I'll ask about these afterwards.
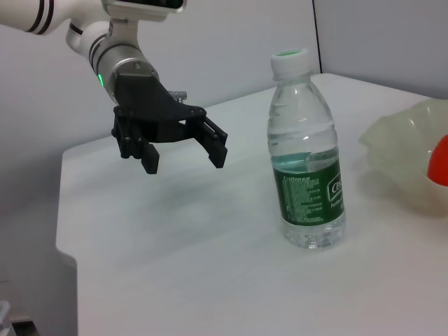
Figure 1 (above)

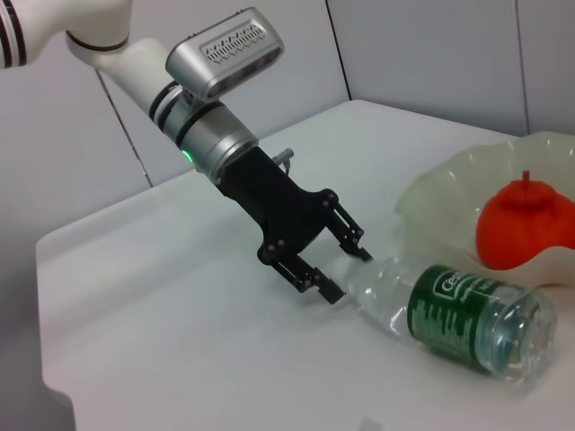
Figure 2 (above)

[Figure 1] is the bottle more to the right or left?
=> right
